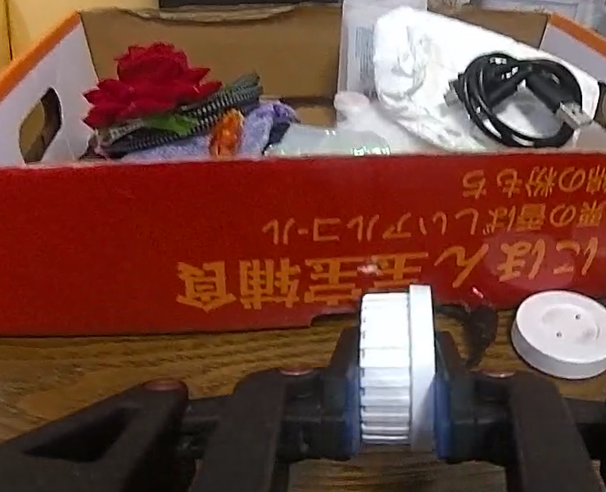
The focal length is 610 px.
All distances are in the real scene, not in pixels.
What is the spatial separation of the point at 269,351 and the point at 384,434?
0.326ft

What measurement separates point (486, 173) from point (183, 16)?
25.2cm

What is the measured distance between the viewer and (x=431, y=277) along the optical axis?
0.211 metres

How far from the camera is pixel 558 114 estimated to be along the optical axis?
0.230 m

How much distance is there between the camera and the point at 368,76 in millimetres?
332

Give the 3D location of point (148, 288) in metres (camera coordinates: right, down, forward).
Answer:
(-0.052, 0.015, 0.201)

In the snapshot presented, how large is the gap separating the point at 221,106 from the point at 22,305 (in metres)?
0.127

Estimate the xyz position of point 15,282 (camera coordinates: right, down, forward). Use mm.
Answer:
(-100, 14, 195)

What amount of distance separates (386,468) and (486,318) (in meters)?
0.076

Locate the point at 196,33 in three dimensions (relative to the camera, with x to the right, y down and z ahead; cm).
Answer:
(-7.1, -13.3, 37.1)

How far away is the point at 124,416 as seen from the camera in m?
0.089

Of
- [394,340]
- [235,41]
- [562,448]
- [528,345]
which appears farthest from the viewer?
[235,41]

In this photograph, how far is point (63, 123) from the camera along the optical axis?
0.311m

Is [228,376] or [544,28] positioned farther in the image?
[544,28]

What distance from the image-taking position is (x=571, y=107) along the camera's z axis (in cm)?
22.8

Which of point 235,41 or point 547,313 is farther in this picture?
point 235,41

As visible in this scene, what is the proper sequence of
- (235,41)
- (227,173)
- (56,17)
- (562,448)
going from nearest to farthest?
(562,448), (227,173), (235,41), (56,17)

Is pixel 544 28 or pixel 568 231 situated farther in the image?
pixel 544 28

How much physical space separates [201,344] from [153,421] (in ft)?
0.425

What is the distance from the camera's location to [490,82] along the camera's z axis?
0.774ft

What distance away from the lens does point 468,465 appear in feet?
0.558

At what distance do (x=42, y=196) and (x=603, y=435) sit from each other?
0.534 ft

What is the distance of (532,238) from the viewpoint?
0.205m
